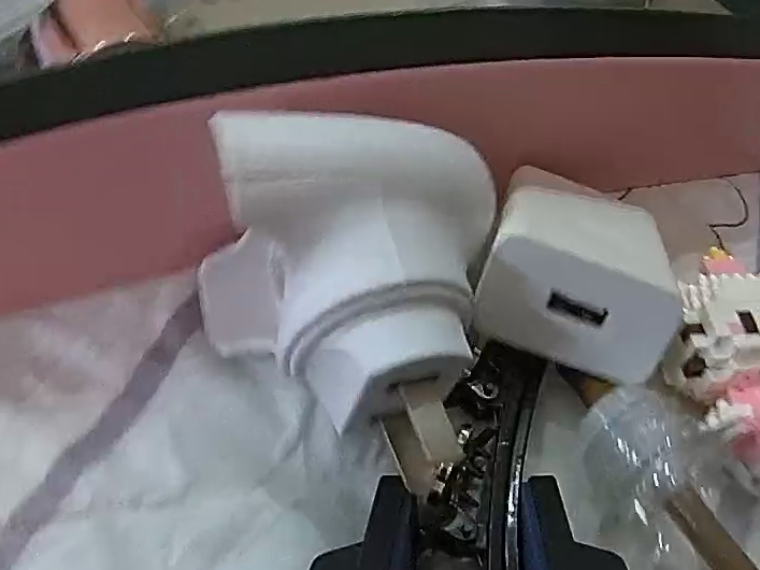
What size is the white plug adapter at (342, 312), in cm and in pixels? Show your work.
Actual size ≈ 5.4 cm
Opposite edges: (334, 427), (358, 116)
Size in the image = √((358 - 334)² + (427 - 116)²) = 312 px
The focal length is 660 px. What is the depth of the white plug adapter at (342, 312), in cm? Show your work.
Depth = focal length × actual size / size in the image = 660 × 5.4 / 312 = 11.4 cm
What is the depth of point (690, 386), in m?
0.132
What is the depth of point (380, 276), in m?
0.106
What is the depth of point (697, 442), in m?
0.123
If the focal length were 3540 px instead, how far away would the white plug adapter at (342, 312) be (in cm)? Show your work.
Depth = focal length × actual size / size in the image = 3540 × 5.4 / 312 = 61.3 cm
